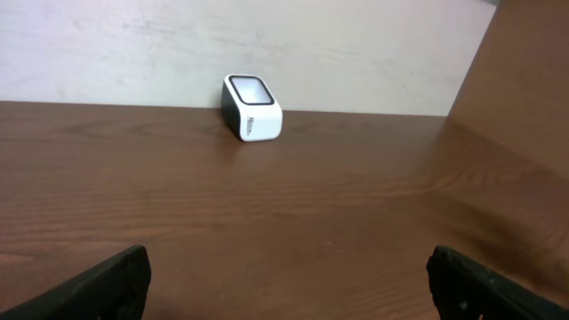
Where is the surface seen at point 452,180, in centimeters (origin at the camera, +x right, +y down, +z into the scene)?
(34.5, 4.1, 59.7)

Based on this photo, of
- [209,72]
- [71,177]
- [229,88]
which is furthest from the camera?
[209,72]

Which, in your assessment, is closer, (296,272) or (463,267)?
(463,267)

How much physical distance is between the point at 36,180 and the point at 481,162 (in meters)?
0.89

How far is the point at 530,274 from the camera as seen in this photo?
39.9cm

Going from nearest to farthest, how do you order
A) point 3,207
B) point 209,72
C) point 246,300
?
point 246,300 < point 3,207 < point 209,72

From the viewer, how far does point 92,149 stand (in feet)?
1.33

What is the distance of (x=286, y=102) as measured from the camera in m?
0.70

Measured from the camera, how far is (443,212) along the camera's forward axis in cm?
48.4

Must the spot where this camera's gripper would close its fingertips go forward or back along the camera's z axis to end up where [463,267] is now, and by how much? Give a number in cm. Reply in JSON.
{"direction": "back", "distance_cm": 1.9}

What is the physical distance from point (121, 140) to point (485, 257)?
22.31 inches

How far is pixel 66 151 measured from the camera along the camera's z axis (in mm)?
390

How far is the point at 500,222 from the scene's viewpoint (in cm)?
49.7

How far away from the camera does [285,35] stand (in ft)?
1.99

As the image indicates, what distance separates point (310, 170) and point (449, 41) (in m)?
0.64

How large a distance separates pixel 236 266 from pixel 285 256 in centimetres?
5.8

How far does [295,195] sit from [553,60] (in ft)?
2.71

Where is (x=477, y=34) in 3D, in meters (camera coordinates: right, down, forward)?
(0.573, -0.378, 0.855)

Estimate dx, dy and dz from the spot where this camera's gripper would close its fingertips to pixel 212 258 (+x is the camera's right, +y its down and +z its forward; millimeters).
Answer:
(-76, 69, 206)

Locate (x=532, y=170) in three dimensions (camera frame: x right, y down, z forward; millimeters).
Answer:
(666, 26, 774)

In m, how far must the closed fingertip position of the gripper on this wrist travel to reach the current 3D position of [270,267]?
0.23

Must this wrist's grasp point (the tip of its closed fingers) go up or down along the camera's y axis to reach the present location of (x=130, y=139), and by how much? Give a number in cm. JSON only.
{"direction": "up", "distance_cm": 6.7}

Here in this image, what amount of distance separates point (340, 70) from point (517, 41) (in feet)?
1.81

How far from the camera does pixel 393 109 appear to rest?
0.88 meters

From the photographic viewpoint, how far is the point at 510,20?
831 millimetres

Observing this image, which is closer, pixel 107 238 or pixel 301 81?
pixel 107 238

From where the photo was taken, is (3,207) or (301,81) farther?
(301,81)
